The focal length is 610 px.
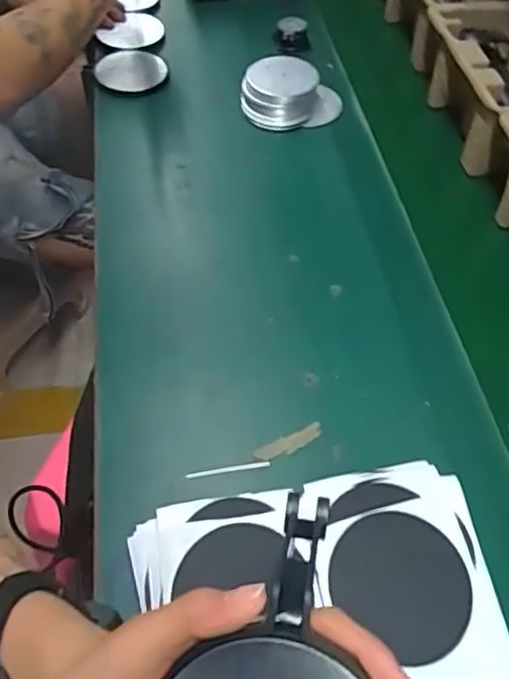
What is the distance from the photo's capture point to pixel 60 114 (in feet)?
3.612

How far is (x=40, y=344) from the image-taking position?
1.447 metres

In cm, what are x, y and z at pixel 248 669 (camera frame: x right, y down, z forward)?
(-0.2, 12.1, 24.3)

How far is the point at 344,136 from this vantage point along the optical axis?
733 millimetres

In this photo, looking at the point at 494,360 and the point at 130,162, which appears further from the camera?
the point at 130,162

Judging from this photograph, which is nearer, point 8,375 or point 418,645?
point 418,645

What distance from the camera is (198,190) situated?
0.723 meters

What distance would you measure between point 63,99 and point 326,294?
0.727 metres

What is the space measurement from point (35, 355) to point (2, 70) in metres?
0.859

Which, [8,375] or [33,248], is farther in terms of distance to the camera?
[8,375]

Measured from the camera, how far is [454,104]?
0.803 m

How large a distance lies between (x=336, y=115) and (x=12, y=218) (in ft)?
1.637

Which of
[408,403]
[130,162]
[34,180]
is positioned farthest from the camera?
[34,180]

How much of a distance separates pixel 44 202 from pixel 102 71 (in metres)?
0.217

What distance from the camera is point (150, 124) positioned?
0.775 m

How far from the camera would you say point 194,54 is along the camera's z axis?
2.848 feet

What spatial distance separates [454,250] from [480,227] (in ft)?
0.138

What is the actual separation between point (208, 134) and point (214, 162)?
0.051m

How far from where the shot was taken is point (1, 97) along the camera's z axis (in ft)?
2.342

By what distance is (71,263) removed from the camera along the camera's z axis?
0.999m

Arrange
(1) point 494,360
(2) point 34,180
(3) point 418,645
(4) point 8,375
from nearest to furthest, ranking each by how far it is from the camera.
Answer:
(3) point 418,645 → (1) point 494,360 → (2) point 34,180 → (4) point 8,375

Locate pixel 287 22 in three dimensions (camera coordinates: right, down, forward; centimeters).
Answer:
(4.7, -46.2, 84.8)

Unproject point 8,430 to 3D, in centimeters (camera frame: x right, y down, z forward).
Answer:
(-50.2, 17.9, 128.4)
